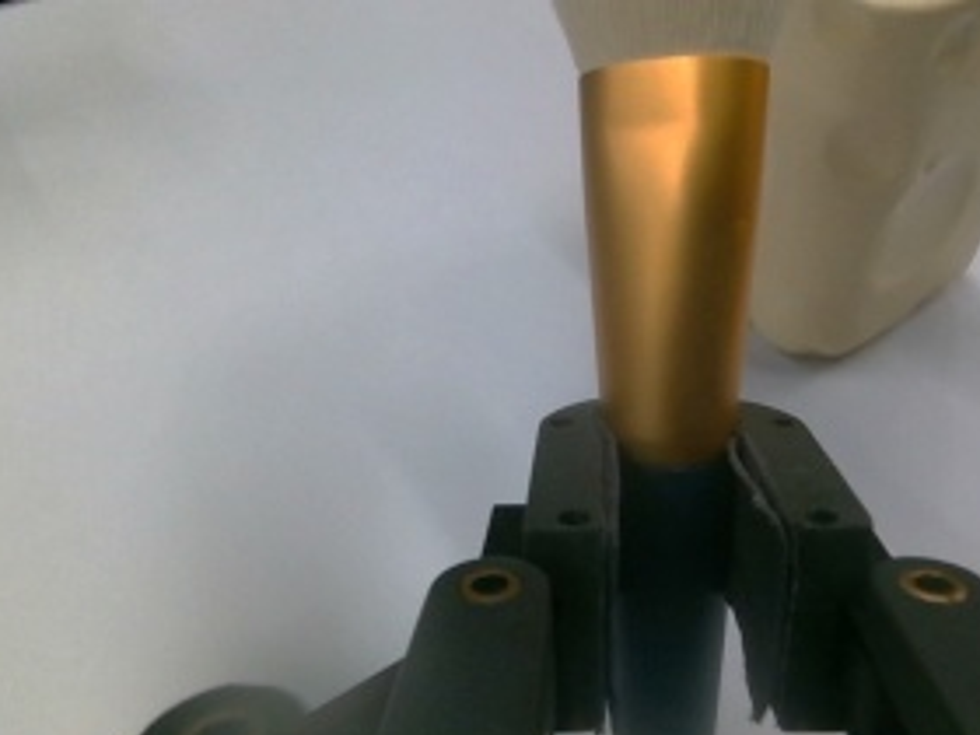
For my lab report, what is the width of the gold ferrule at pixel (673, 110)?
around 1.7 centimetres
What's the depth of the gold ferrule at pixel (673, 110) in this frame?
around 7.6 centimetres
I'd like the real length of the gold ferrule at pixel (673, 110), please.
around 4.2 centimetres
